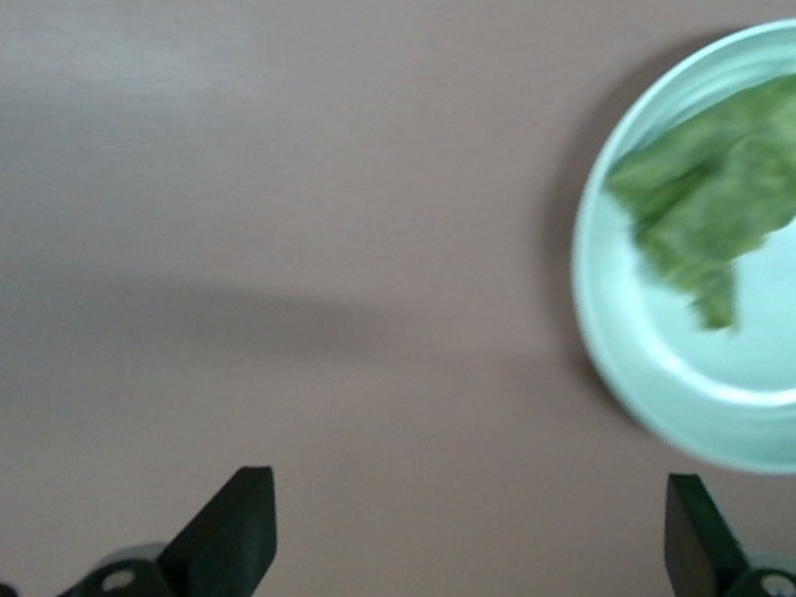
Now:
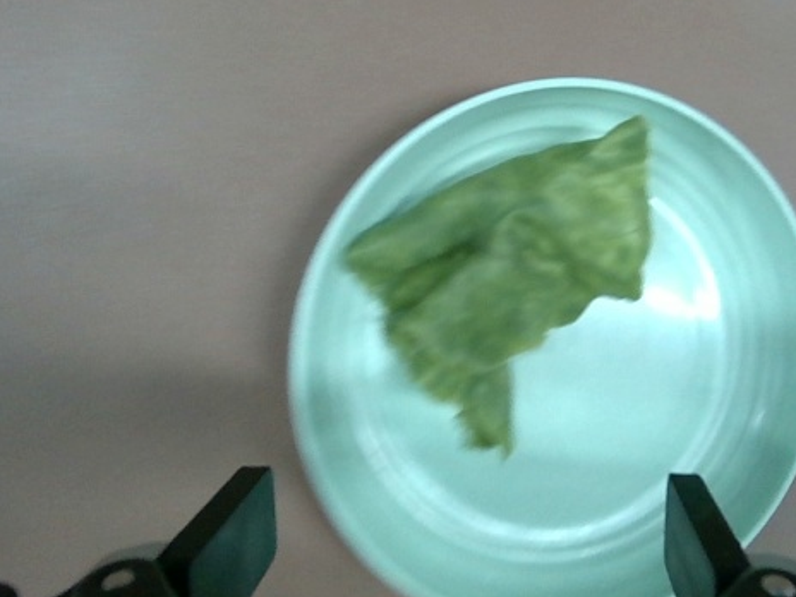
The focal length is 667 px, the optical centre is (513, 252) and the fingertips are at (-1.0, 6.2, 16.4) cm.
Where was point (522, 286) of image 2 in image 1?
[748, 198]
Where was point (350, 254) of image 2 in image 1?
[611, 180]
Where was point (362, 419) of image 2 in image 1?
[622, 306]
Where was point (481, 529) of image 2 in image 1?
[709, 392]
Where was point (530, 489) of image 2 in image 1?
[751, 361]
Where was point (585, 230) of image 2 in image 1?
out of view
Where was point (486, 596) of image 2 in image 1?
[719, 440]
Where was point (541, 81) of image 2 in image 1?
[767, 25]
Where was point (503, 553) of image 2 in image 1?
[728, 410]
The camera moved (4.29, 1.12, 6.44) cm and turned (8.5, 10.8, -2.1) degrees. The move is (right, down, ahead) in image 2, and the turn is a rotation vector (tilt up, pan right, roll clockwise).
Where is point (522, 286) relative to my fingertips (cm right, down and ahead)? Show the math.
Same point in image 1: (748, 198)
Lens distortion: small
With the camera's turn undone = (748, 198) rotated by (-8.5, -10.8, 2.1) degrees = (614, 304)
Parallax in x = 614 - 522 = 92 px
Pixels from centre = 614 - 513 = 101 px
Depth = (focal length · move right - pixels from centre · move ahead) / parallax = (667 · 4.29 - 101 · 6.44) / 92 = (2861.43 - 650.44) / 92 = 2210.99 / 92 = 24.0 cm
Right of the camera = (x - centre x) · depth / focal length = (522 - 513) · 24.0 / 667 = 0.3 cm
Down from the camera = (y - centre y) · depth / focal length = (286 - 252) · 24.0 / 667 = 1.2 cm
Offset = (right, down, depth) - fingertips = (0.3, 1.2, 24.0) - (-1.0, 6.2, 16.4) = (1.3, -5.0, 7.6) cm
Between the fingers? no
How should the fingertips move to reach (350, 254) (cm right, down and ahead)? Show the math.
Same point in image 1: (611, 180)
Lens distortion: small
With the camera's turn undone = (611, 180) rotated by (-8.5, -10.8, 2.1) degrees = (485, 281)
Parallax in x = 485 - 350 = 135 px
Pixels from centre = 485 - 513 = -28 px
Depth = (focal length · move right - pixels from centre · move ahead) / parallax = (667 · 4.29 - (-28) · 6.44) / 135 = (2861.43 - (-180.32)) / 135 = 3041.75 / 135 = 22.5 cm
Right of the camera = (x - centre x) · depth / focal length = (350 - 513) · 22.5 / 667 = -5.5 cm
Down from the camera = (y - centre y) · depth / focal length = (254 - 252) · 22.5 / 667 = 0.1 cm
Offset = (right, down, depth) - fingertips = (-5.5, 0.1, 22.5) - (-1.0, 6.2, 16.4) = (-4.5, -6.1, 6.1) cm
Between the fingers? no
